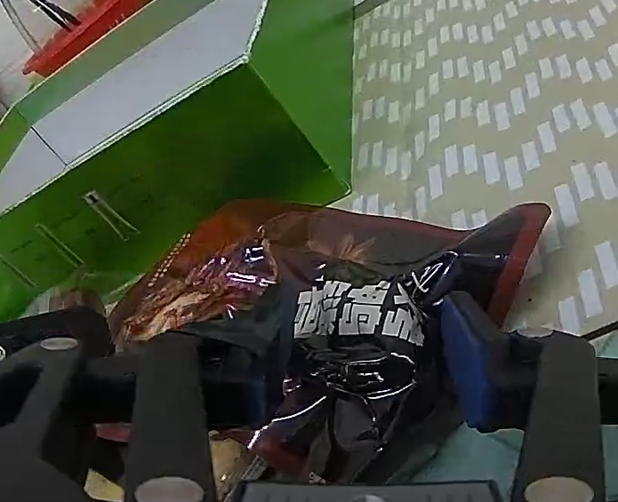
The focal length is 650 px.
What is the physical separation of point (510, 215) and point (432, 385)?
53 millimetres

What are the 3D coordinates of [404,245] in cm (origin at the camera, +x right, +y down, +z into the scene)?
(2.4, -0.1, 16.6)

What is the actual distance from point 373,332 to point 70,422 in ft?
0.243

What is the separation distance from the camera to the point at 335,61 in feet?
0.997

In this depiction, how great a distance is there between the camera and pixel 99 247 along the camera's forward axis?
28.3 cm

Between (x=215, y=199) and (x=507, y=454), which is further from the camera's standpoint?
(x=215, y=199)

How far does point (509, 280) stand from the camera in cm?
14.9

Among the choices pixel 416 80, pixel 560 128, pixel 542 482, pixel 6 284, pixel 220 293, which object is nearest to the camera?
pixel 542 482

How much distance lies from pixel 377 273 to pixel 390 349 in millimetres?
24

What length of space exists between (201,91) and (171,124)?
0.019 m

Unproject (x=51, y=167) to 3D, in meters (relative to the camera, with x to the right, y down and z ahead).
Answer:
(-0.204, -0.060, 0.493)

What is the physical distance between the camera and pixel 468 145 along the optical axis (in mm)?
229

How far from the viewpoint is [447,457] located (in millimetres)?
141

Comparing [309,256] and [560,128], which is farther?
[560,128]

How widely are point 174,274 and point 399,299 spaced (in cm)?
9.0

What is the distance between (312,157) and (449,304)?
0.433ft

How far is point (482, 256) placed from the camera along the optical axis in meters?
0.151

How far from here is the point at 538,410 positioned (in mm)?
74

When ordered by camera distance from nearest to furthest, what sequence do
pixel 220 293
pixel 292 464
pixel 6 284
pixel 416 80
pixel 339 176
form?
pixel 292 464 → pixel 220 293 → pixel 339 176 → pixel 416 80 → pixel 6 284

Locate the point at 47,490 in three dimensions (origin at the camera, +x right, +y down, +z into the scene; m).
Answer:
(-0.026, 0.024, 0.059)

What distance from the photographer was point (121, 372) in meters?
0.091

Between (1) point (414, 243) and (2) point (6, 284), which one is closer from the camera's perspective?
(1) point (414, 243)

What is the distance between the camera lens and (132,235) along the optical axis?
27.7cm
